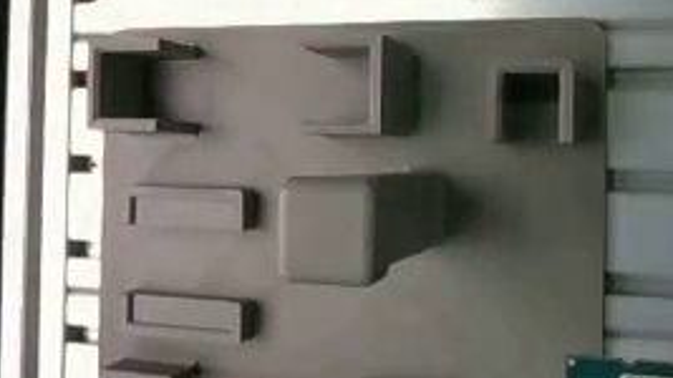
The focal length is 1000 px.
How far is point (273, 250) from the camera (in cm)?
37.8
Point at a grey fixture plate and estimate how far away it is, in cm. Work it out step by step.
Location: (472, 321)
Edge pixels: (102, 277), (604, 270)
Apparent span = sqrt((604 - 102)^2 + (277 - 270)^2) = 502 px
Real span: about 19.1 cm
Depth = focal length * real span / apparent span = 1000 * 19.1 / 502 = 38.0 cm
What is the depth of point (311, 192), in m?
0.254
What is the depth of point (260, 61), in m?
0.387
